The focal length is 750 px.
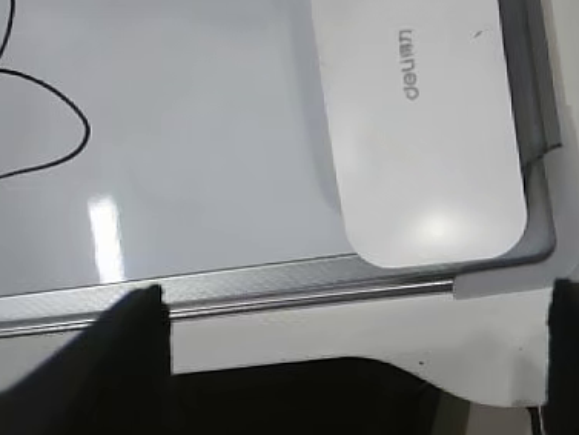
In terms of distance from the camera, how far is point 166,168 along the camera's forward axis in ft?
0.99

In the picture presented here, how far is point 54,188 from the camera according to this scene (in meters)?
0.32

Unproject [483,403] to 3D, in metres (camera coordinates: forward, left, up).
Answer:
(0.282, -0.073, -0.070)

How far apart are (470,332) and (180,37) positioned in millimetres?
157

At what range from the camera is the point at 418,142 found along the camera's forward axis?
24.1 cm

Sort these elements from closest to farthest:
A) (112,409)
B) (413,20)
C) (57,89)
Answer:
(112,409) → (413,20) → (57,89)

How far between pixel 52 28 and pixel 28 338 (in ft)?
0.42

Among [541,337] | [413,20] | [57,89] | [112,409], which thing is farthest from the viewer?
[57,89]

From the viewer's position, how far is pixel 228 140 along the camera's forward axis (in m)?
0.29

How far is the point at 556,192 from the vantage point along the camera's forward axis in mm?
247

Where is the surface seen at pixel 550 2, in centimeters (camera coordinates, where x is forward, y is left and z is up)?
(25.3, -9.1, 7.5)

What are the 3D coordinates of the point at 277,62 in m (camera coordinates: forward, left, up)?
(0.282, 0.005, 0.058)

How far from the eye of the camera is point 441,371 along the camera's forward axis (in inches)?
11.18

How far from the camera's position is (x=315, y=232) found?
28.6 cm

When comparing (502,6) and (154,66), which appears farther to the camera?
(154,66)

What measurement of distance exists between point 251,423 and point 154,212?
9.3 centimetres

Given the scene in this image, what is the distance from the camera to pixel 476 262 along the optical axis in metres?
0.26

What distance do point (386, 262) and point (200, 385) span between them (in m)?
0.11

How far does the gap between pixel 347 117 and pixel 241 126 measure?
56 mm

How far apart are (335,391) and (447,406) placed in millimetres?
44

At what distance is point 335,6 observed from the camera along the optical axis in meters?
0.25

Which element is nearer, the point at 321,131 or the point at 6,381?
the point at 321,131
